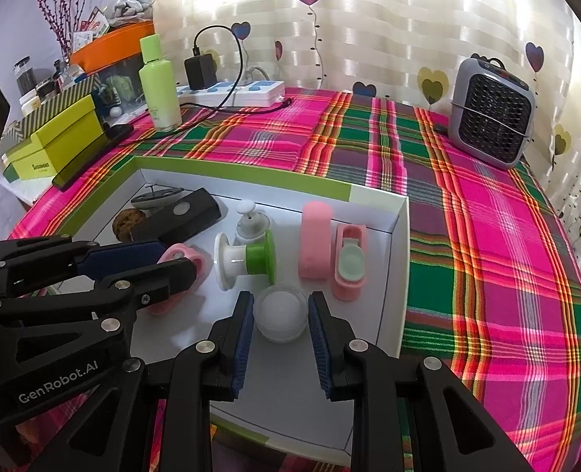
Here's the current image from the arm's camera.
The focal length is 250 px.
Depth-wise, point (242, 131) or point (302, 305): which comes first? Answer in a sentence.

Of point (242, 131) and point (302, 305), the shallower in depth is point (302, 305).

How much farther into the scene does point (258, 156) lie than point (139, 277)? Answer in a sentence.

Measured from the camera, point (258, 156) sits behind point (139, 277) by 14.3cm.

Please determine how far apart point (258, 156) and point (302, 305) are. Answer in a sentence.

Going straight from point (258, 156) to point (302, 305) covers 17.5cm.

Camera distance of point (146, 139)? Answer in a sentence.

Relative to the camera, point (146, 139) sits at a depth of 29.6cm.

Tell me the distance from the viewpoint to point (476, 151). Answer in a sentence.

The estimated depth of point (476, 151) from the camera is 24.1cm.

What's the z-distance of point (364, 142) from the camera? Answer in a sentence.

Judging by eye, point (364, 142) is 26.0cm from the camera.

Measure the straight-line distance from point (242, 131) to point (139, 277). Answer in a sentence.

The real-world distance between point (242, 131) and point (139, 277) is approximately 23.2cm.

